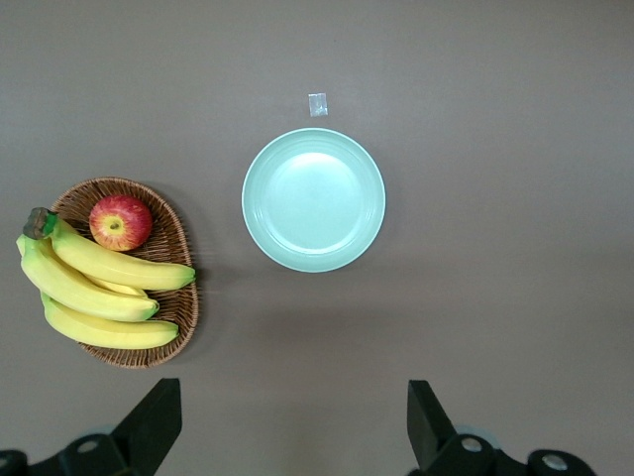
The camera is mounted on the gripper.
Q: Estimate depth: the bare plate at column 314, row 199. Give it in mm. Roughly is fine.
A: About 545 millimeters.
Q: Does the surface at column 615, row 58 appear closer to the camera than the surface at column 609, row 426 in this picture?
A: Yes.
Q: Tell me if the apple at column 120, row 222 is nearer to the camera than 1000 millimeters.
A: Yes.
Q: need distance the bare plate at column 314, row 199 to the apple at column 120, row 222
Give it in mm. Roughly is fine.
A: About 259 millimeters.
Q: Checking: how far is the surface at column 8, row 309 from my camera right now? Give it in mm. Roughly is fine.
A: About 591 millimeters.
Q: Depth of the surface at column 315, row 258 from the viewer? Give it in mm. Roughly is fine.
A: About 552 millimeters.
